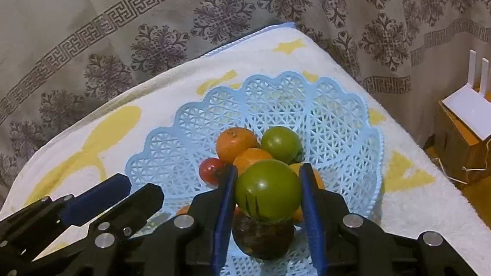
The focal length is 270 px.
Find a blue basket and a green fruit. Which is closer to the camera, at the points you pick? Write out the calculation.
Blue basket: pixel (329, 119), depth ≈ 21.9 cm
Green fruit: pixel (267, 189), depth ≈ 10.2 cm
Comparison: 10.2 < 21.9
Closer to the camera: green fruit
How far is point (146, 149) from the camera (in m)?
0.237
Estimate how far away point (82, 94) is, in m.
0.537
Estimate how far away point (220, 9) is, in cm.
53.0
